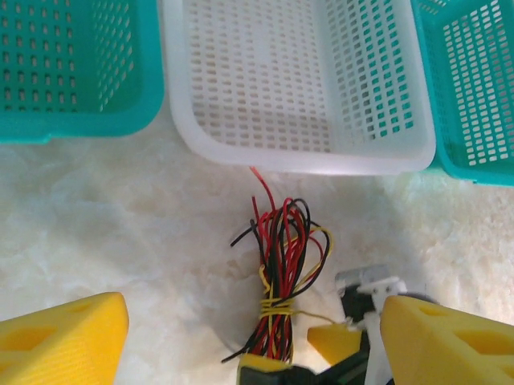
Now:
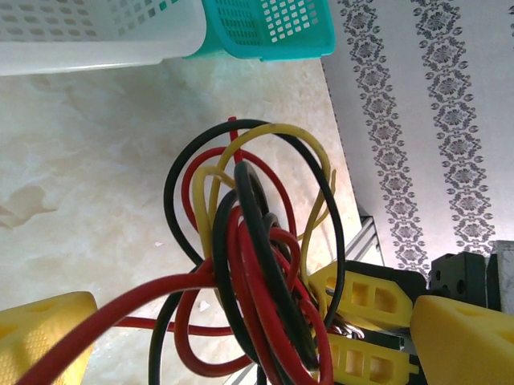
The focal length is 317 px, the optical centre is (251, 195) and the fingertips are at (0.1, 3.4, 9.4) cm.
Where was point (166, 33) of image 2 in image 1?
[394, 150]
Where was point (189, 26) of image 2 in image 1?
[419, 148]
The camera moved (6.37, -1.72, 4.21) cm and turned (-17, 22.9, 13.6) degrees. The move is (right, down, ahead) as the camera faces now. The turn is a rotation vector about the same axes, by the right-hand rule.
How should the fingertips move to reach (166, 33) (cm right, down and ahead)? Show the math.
Same point in image 1: (394, 150)
Lens distortion: small
Without the rotation = (394, 150) rotated by (17, -22.9, -13.6) degrees = (240, 36)
Disparity in x = 240 - 166 = 74 px
Pixels from centre = 240 - 251 = -11 px
Depth = (focal length × move right - pixels from centre × move ahead) / disparity = (317 × 6.37 - (-11) × 4.21) / 74 = (2019.29 - (-46.31)) / 74 = 2065.6 / 74 = 27.9 cm
Right of the camera ≈ -7.6 cm
Down from the camera ≈ -14.4 cm
Offset = (right, down, depth) - fingertips = (-7.6, -14.4, 27.9) - (0.1, 3.4, 9.4) = (-7.7, -17.8, 18.5) cm
Is that point where the fingertips would close? no
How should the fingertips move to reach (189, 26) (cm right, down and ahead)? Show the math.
Same point in image 1: (419, 148)
Lens distortion: small
Without the rotation = (419, 148) rotated by (17, -22.9, -13.6) degrees = (262, 31)
Disparity in x = 262 - 189 = 73 px
Pixels from centre = 262 - 251 = 11 px
Depth = (focal length × move right - pixels from centre × move ahead) / disparity = (317 × 6.37 - 11 × 4.21) / 73 = (2019.29 - 46.31) / 73 = 1972.98 / 73 = 27.0 cm
Right of the camera = (x - centre x) × depth / focal length = (189 - 251) × 27.0 / 317 = -5.3 cm
Down from the camera = (y - centre y) × depth / focal length = (26 - 195) × 27.0 / 317 = -14.4 cm
Offset = (right, down, depth) - fingertips = (-5.3, -14.4, 27.0) - (0.1, 3.4, 9.4) = (-5.4, -17.8, 17.6) cm
Is that point where the fingertips would close? no
